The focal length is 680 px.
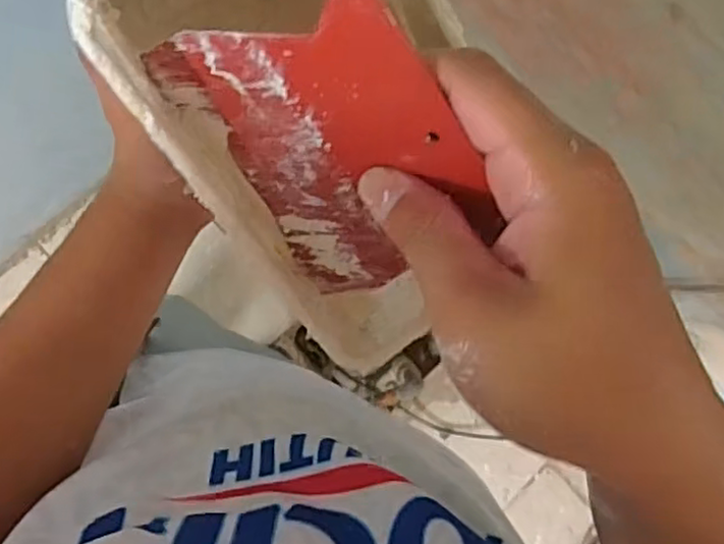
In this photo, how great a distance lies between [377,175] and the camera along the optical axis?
227mm

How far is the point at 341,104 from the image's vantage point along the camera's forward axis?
0.212m

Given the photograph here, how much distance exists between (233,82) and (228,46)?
0.047ft

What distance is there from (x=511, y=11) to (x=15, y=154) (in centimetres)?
67.4

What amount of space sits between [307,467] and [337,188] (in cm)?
15.7

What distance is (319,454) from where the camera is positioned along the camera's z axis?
336mm

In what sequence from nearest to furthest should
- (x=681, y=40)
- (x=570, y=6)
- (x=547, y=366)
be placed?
(x=547, y=366), (x=681, y=40), (x=570, y=6)

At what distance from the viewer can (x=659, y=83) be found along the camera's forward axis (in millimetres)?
497

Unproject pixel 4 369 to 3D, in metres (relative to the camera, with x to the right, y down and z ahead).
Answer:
(-0.186, 0.051, 0.341)

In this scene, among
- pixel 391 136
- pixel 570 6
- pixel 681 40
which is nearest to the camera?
pixel 391 136

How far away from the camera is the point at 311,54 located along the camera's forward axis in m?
0.199

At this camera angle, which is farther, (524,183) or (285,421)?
(285,421)

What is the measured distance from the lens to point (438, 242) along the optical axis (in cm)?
20.6

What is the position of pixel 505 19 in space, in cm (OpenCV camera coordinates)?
(11.8, -21.0, 56.8)

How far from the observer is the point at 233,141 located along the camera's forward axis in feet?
0.813

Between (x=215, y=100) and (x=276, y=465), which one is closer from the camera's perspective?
(x=215, y=100)

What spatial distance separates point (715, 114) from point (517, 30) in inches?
6.59

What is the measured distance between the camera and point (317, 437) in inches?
13.52

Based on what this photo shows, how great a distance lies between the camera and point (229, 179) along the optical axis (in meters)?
0.263

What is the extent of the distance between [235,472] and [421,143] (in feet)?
0.694

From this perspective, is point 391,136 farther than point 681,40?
No

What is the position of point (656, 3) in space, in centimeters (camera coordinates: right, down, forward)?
(18.7, -17.3, 44.8)

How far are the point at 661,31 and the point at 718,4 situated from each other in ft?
0.161
